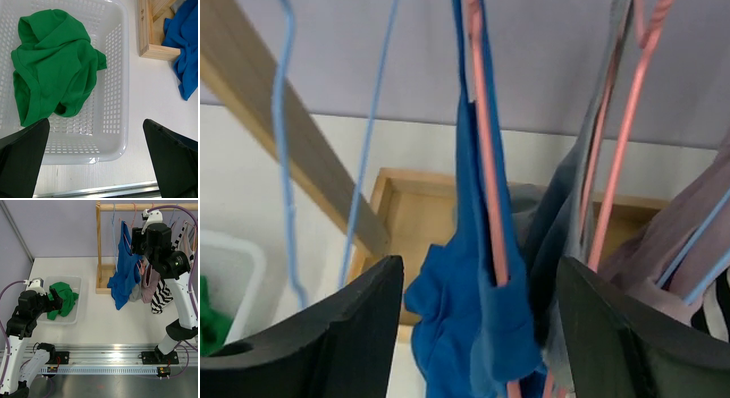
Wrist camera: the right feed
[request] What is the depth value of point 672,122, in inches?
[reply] I'd estimate 26.5 in.
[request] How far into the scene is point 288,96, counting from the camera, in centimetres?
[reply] It's roughly 32.8 cm from the lens.
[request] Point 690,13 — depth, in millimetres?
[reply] 493 mm, roughly.
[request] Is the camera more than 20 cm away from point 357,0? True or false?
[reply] true
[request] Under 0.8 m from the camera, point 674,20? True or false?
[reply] true
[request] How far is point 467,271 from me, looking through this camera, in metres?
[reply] Around 0.580 m.
